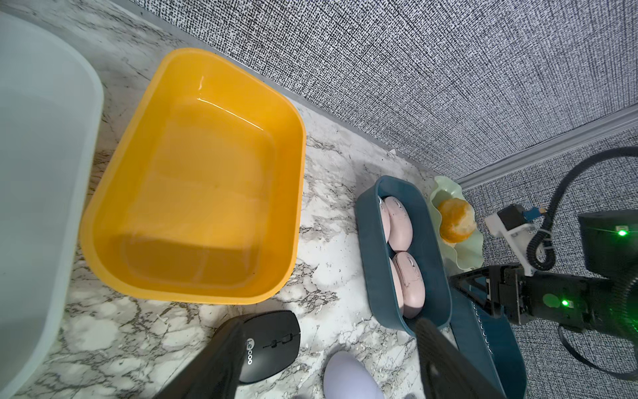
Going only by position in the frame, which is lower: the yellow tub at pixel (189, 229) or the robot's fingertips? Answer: The robot's fingertips.
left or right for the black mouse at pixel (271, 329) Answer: Left.
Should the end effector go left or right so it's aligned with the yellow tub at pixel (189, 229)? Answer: Left.
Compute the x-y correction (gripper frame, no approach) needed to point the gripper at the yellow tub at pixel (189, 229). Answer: Left 14.4cm, down 4.1cm.
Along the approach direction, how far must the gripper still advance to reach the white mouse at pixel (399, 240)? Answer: 25.6cm.
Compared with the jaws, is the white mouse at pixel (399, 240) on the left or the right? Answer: Right.
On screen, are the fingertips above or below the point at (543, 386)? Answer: Above.
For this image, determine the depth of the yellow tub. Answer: 23.4cm.
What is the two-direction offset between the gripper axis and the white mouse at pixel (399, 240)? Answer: Right 12.9cm, down 14.0cm.
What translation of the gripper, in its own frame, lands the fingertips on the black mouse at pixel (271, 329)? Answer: Left 5.6cm, down 12.4cm, forward 8.8cm.
